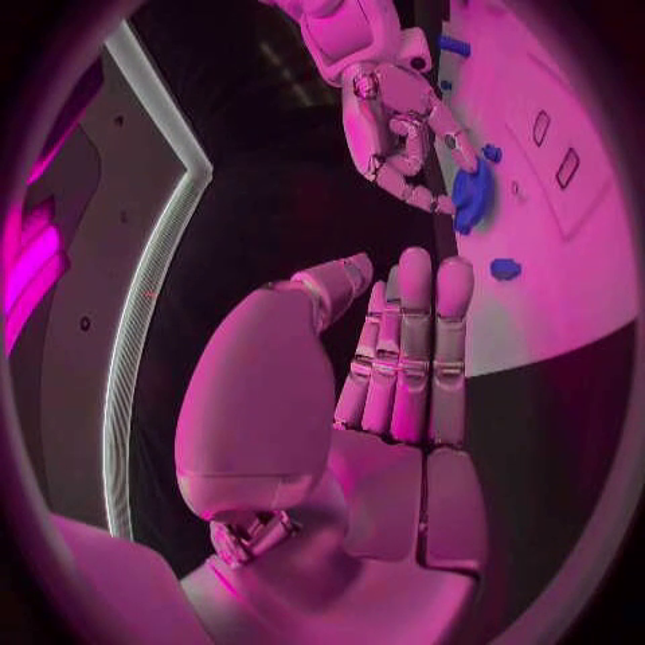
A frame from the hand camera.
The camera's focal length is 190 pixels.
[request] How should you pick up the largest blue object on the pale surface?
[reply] Pinch it gently by its sides between thumb and fingers, then lift it straight up.
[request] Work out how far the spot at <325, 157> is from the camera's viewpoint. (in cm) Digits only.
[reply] 92.0
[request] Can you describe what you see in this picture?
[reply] Under pink lighting, a wide round view shows two jointed robotic hands, one open in the foreground and the other reaching toward blue objects on a pale surface.
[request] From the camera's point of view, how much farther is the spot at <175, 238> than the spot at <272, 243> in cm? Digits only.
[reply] 24.0
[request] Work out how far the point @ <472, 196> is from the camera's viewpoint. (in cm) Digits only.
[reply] 15.4
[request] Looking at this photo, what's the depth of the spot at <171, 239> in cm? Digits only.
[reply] 106.5
